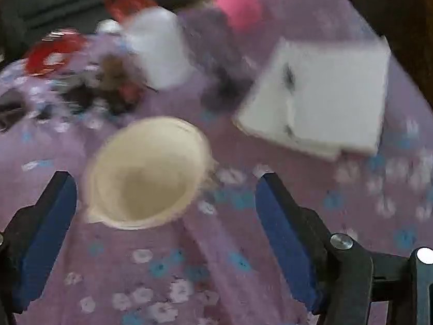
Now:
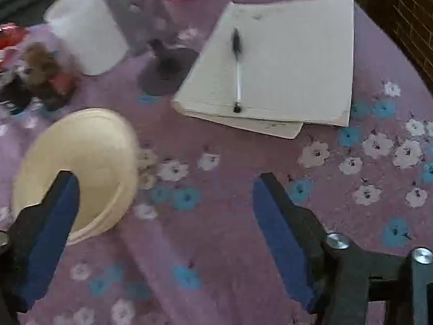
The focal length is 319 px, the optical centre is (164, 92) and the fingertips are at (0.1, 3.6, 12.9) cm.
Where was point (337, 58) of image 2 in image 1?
[371, 97]
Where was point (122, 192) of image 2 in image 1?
[189, 191]
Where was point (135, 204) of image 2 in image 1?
[198, 201]
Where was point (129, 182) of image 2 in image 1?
[195, 183]
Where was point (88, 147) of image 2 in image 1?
[164, 152]
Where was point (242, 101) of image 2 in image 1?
[292, 125]
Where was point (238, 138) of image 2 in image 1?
[286, 155]
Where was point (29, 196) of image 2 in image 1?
[102, 187]
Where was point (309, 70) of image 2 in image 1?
[348, 105]
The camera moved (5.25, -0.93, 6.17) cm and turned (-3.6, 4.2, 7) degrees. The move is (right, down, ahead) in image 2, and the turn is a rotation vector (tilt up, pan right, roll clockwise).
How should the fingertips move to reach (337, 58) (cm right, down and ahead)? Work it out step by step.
Match in image 1: (371, 97)
Lens distortion: too large to triangulate
Depth ~ 28.3 cm
Right of the camera ~ 17.2 cm
Down from the camera ~ -3.3 cm
Offset = (right, down, depth) - fingertips = (17.2, -3.3, 28.3) - (0.1, 3.6, 12.9) = (17.1, -6.9, 15.4) cm
Between the fingers? no
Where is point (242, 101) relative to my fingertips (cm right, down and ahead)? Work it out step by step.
Match in image 1: (292, 125)
Lens distortion: too large to triangulate
Depth ~ 30.8 cm
Right of the camera ~ 7.7 cm
Down from the camera ~ 0.9 cm
Offset = (right, down, depth) - fingertips = (7.7, 0.9, 30.8) - (0.1, 3.6, 12.9) = (7.6, -2.7, 17.9) cm
Between the fingers? no
